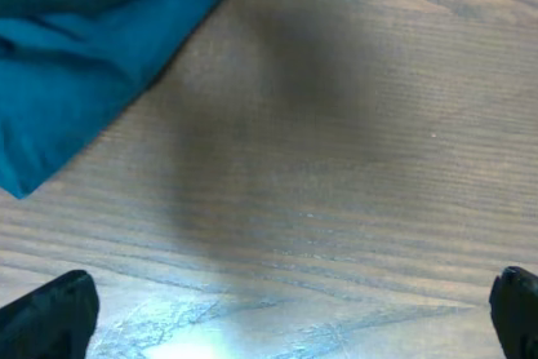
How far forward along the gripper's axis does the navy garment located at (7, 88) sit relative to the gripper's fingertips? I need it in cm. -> Estimated 9.6 centimetres.
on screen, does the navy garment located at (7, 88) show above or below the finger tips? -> The navy garment located at (7, 88) appears above the finger tips in the shot.
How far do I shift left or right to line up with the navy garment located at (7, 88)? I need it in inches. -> Around 4.8 inches to the left.
